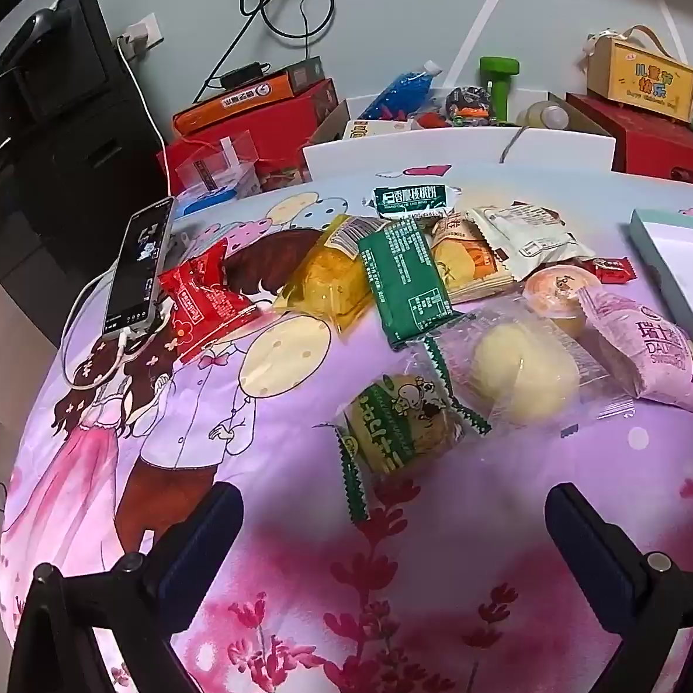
Which has fewer pixel columns between it and the image's left edge: the red packet near (206, 312) or the green packet near (408, 288)? the red packet
If the phone swapped spots with whatever lies at the centre of the frame, would the phone head right or left? right
Would it be wrong to deny that the phone is to the left of the barcode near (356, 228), from the camera's perspective? yes
If one person said the green packet near (408, 288) is left of the red packet near (206, 312) and another said the red packet near (206, 312) is left of the green packet near (408, 288), which claim would be right, the first claim or the second claim? the second claim
